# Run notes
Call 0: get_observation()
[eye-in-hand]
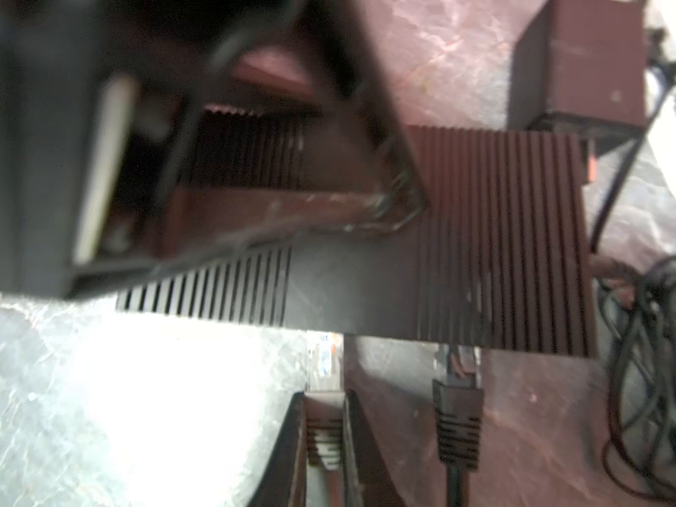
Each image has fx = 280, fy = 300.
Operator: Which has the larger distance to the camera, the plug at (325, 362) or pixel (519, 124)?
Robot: Pixel (519, 124)
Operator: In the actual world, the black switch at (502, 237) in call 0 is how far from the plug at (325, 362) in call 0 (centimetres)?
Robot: 6.5 cm
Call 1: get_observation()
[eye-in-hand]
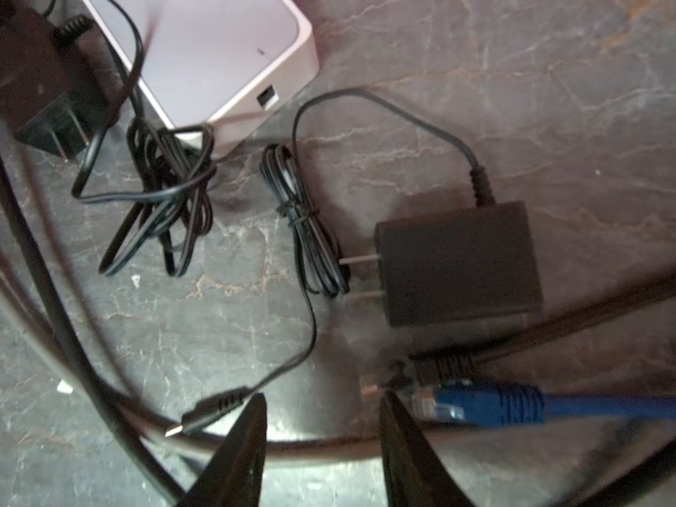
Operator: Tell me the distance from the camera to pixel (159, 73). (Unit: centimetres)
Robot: 11.4 cm
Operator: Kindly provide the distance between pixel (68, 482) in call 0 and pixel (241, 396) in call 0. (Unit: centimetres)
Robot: 6.6 cm
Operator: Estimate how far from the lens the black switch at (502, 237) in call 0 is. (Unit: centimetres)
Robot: 8.9 cm
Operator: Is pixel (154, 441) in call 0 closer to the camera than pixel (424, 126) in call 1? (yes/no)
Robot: Yes
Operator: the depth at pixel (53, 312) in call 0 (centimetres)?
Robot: 10.6 cm
